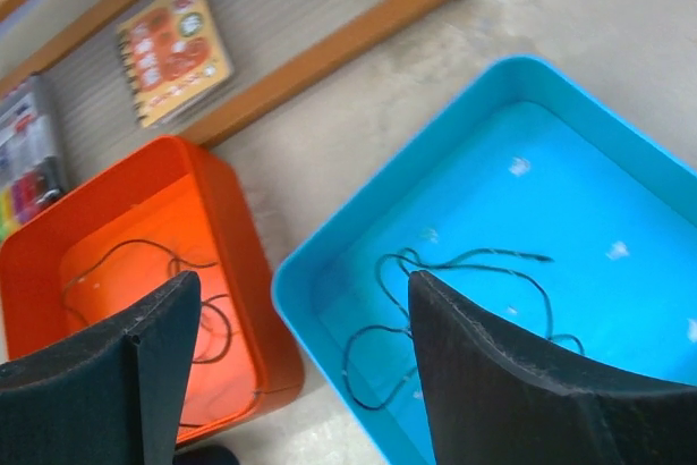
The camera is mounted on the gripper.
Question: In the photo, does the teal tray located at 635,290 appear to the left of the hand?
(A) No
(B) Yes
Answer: A

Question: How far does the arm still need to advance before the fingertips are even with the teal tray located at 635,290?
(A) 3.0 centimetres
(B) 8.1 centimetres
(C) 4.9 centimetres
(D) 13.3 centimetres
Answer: C

